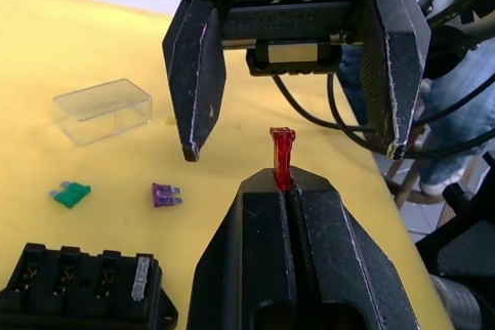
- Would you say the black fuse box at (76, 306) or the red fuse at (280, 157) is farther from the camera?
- the black fuse box
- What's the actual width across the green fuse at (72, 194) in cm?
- 1.7 centimetres
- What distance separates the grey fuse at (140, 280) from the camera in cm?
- 16.9 centimetres
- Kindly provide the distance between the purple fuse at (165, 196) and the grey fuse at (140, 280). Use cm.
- 8.6 centimetres
